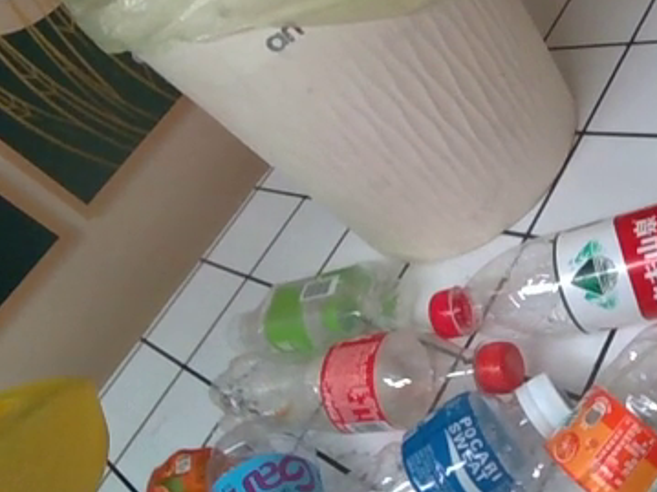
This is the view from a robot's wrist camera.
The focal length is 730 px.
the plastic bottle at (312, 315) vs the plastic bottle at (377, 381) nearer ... The plastic bottle at (377, 381).
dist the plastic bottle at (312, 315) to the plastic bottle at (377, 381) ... 10.0 cm.
